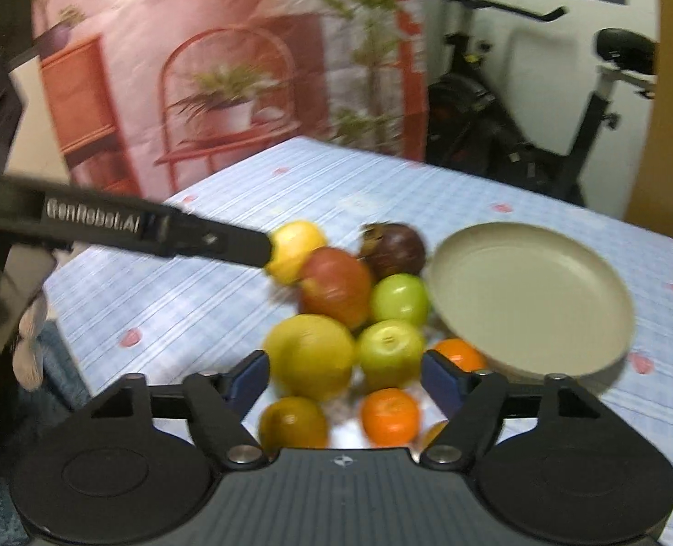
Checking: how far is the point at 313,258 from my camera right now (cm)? 25 cm
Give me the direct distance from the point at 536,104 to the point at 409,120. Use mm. 541 mm
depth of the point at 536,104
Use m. 1.06 m
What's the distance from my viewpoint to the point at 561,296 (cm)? 26 cm
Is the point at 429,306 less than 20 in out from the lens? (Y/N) Y
